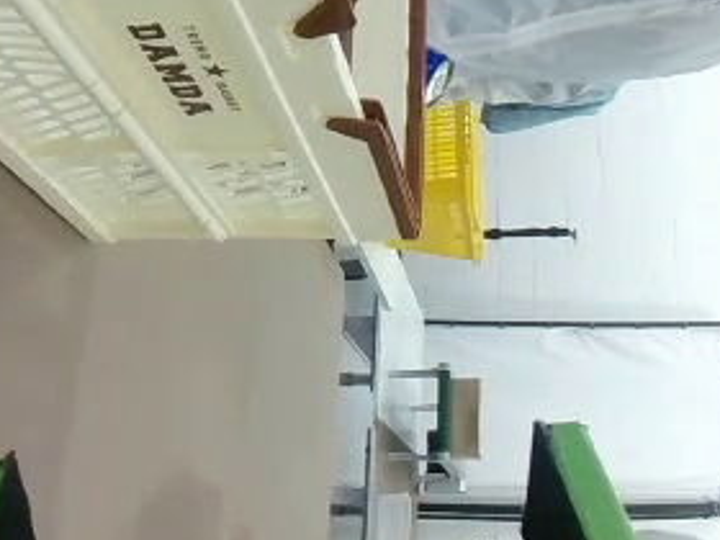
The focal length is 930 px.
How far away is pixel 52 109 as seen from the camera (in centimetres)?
40.3

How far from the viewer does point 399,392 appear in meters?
3.13

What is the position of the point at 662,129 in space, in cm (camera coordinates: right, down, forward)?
(164.9, -73.2, 484.4)

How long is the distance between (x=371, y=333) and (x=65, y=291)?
2.40m

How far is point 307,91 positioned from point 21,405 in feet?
0.81

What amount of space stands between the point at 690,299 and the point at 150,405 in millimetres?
4294

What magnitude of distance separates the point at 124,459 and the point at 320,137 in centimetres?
31.5

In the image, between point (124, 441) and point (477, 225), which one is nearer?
point (124, 441)

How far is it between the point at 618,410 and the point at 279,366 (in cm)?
374.9

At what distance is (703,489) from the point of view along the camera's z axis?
4229mm

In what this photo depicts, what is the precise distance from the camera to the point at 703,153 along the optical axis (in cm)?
475.0

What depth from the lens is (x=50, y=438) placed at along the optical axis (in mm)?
522

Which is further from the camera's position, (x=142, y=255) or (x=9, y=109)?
(x=142, y=255)

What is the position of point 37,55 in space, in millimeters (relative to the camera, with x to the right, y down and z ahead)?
(-131, -88, 358)

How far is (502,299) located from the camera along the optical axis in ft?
15.71

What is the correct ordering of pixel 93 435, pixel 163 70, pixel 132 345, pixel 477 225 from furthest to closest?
pixel 477 225 > pixel 132 345 > pixel 93 435 > pixel 163 70

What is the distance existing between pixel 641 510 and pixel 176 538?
397.1 cm

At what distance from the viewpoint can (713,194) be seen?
467.2 cm

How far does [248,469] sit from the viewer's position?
90.7cm

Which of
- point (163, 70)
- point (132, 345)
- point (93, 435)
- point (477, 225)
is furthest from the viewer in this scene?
point (477, 225)

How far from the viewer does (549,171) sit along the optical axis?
494.5cm

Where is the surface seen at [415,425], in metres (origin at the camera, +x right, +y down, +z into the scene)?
(0.207, 0.564, 3.360)

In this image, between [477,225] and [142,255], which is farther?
[477,225]
